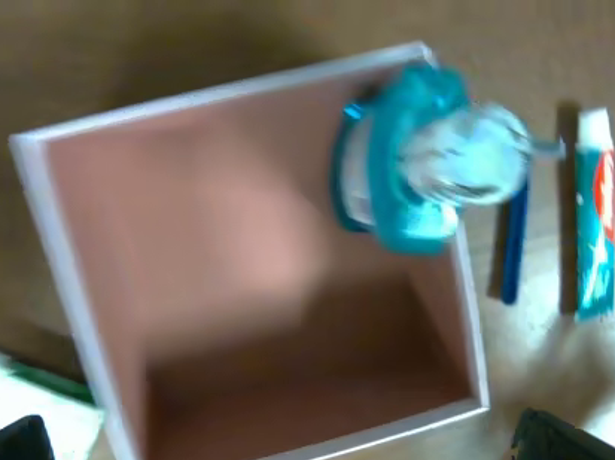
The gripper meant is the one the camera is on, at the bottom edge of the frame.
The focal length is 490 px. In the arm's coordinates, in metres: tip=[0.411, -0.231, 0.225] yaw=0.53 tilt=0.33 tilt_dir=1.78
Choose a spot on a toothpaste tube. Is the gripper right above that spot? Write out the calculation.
Toothpaste tube: pixel (594, 142)
Going straight down, the gripper lands at: (253, 269)
Error right in the image ≈ 0.225 m
Error up in the image ≈ 0.087 m
Image right, in the arm's axes = (cos(yaw), sin(yaw)) = (cos(0.53), sin(0.53)) = (0.863, 0.506)
Image up, in the arm's axes = (-sin(yaw), cos(yaw)) = (-0.506, 0.863)
Move = error right × image right + error up × image up = 0.225 × (0.863, 0.506) + 0.087 × (-0.506, 0.863) = (0.150, 0.189) m
New position = tip + move = (0.411, -0.231) + (0.150, 0.189) = (0.561, -0.042) m
Length of the move = √(0.150² + 0.189²) = 0.241 m
Lined up (within 0.02 m)? 0.241 ≥ 0.02, so no
